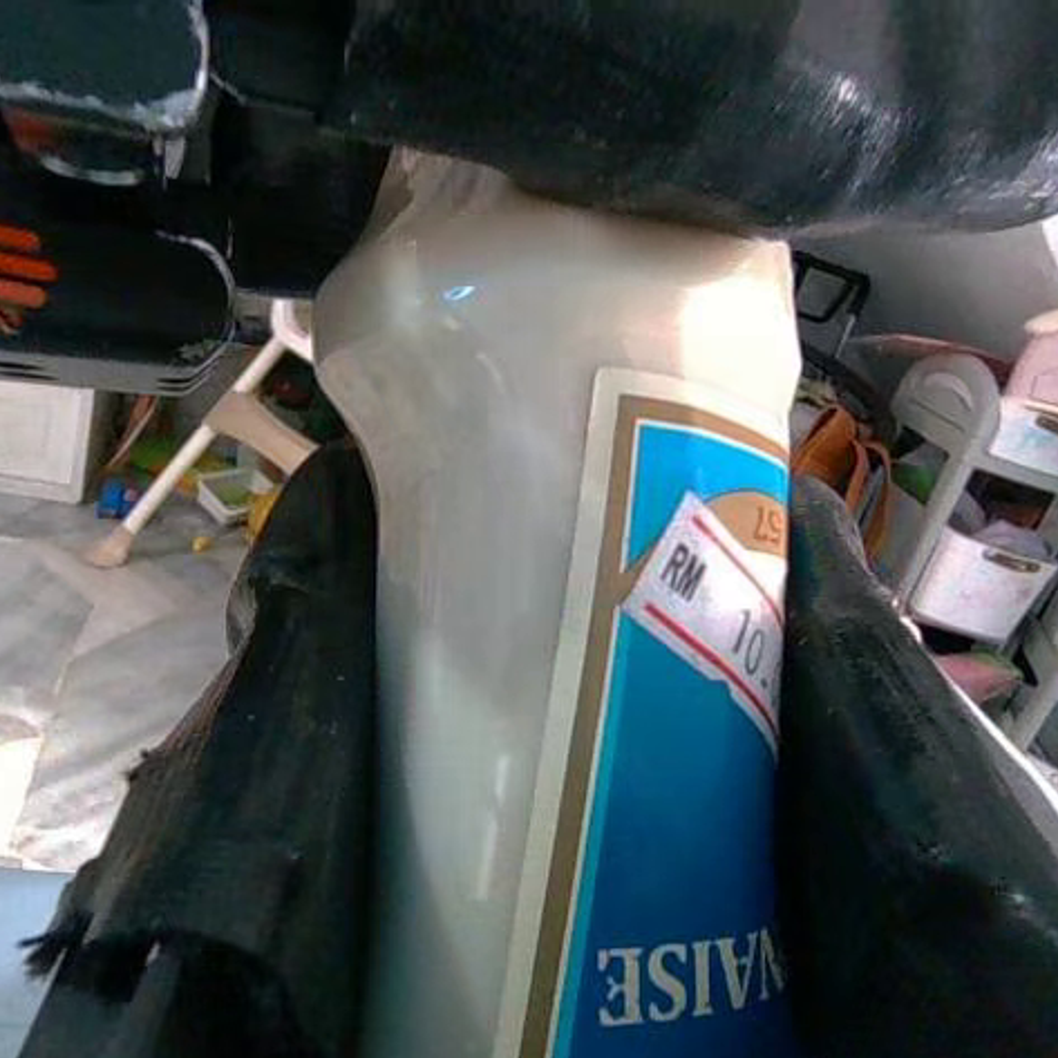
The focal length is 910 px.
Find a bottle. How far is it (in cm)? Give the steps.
Location: (560, 381)
Opposite edges: (379, 612), (779, 612)
Apparent size = 779 - 379 = 400 px
Physical size ~ 3.1 cm
Depth = focal length * physical size / apparent size = 910 * 3.1 / 400 = 7.1 cm
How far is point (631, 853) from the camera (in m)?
0.061
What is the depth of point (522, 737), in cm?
6.3
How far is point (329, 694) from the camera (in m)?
0.064
